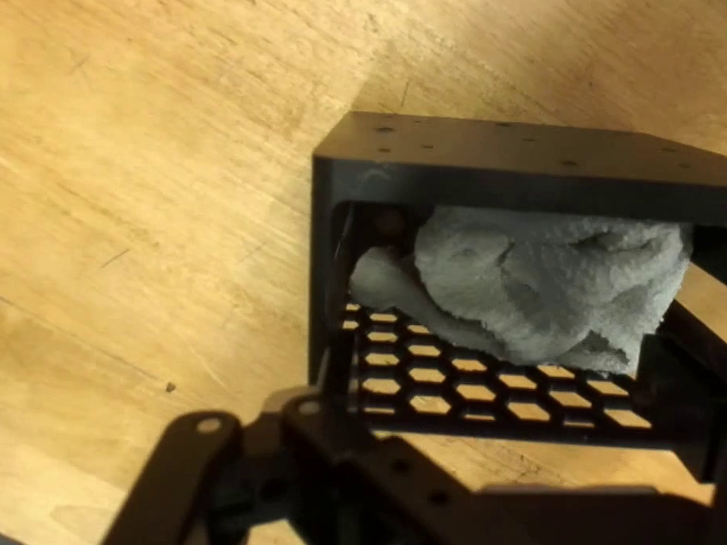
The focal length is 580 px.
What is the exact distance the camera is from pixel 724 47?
0.814ft

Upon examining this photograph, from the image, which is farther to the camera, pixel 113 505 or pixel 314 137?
pixel 113 505

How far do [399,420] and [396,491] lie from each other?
0.223 ft

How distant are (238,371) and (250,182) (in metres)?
0.103

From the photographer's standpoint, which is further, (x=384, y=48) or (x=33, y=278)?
(x=33, y=278)

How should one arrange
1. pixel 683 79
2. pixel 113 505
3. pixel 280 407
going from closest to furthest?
pixel 280 407 < pixel 683 79 < pixel 113 505

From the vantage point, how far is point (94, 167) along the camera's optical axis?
281mm

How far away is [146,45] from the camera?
0.856ft

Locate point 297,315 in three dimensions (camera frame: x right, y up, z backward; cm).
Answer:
(-3.4, -2.2, -30.3)

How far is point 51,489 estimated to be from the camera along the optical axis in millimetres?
349

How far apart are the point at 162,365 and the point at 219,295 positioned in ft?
0.175

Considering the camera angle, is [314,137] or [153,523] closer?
[153,523]

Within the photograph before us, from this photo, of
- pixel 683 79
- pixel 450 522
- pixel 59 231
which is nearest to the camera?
pixel 450 522

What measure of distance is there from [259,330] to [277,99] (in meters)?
0.116

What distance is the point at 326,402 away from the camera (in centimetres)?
12.0

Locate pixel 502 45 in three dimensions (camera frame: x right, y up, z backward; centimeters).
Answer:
(6.1, 9.9, -25.3)

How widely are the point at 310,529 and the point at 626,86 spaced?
0.764 ft

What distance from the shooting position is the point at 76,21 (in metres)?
0.259

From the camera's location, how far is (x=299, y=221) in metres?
0.285

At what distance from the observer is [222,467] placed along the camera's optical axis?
0.334ft

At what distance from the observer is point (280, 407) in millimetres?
119

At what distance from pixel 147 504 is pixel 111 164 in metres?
0.224

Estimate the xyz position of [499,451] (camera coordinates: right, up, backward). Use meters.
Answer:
(0.077, -0.101, -0.325)
